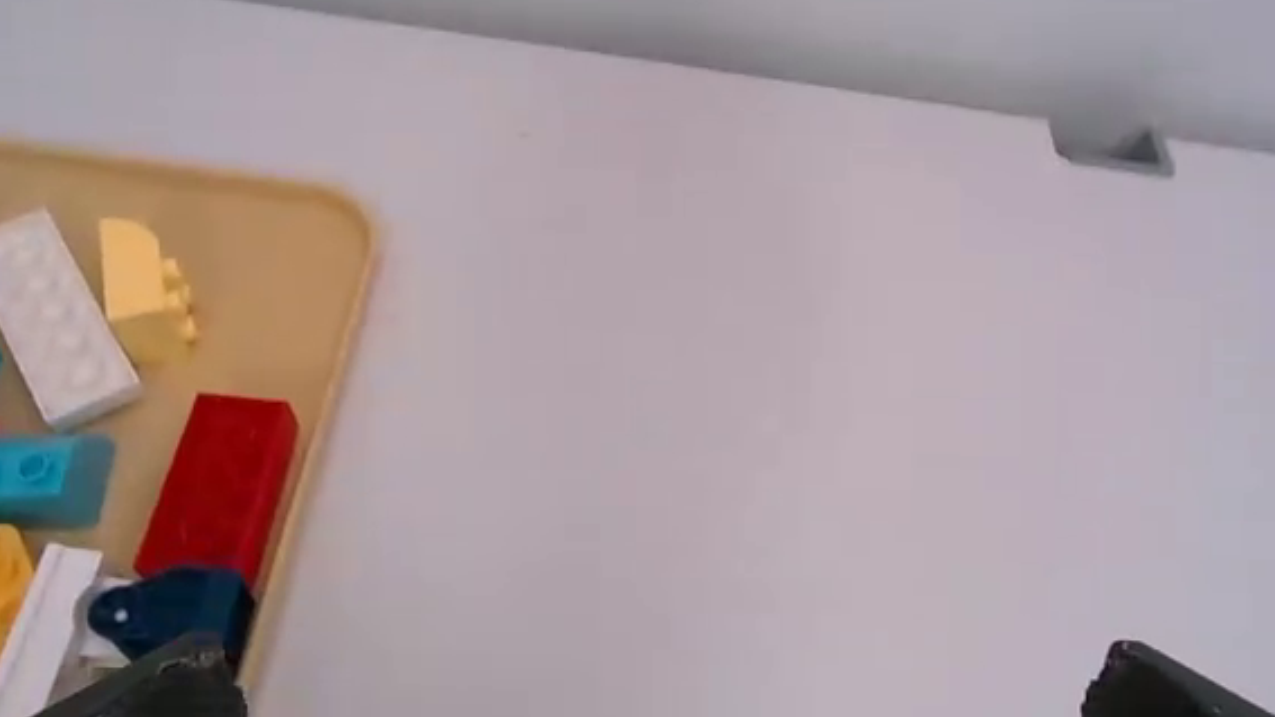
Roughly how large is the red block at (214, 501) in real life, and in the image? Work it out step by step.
Actual span ≈ 5.9 cm
Edges: (197, 564), (245, 398)
Span in the image = √((245 - 197)² + (564 - 398)²) = 173 px
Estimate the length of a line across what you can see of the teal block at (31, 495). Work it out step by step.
Actual span ≈ 3.0 cm
Edges: (31, 437), (31, 527)
Span in the image = 527 - 437 = 90 px
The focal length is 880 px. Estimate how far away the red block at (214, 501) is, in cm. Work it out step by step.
Distance = focal length × actual span / span in the image = 880 × 5.9 / 173 = 30.0 cm
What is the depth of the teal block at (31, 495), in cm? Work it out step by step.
Distance = focal length × actual span / span in the image = 880 × 3.0 / 90 = 29.3 cm
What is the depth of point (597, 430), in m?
0.342
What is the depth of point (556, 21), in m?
0.472
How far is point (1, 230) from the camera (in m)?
0.338
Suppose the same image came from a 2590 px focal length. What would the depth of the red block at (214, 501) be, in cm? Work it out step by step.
Distance = focal length × actual span / span in the image = 2590 × 5.9 / 173 = 88.3 cm
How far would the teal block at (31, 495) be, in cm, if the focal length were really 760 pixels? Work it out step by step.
Distance = focal length × actual span / span in the image = 760 × 3.0 / 90 = 25.3 cm
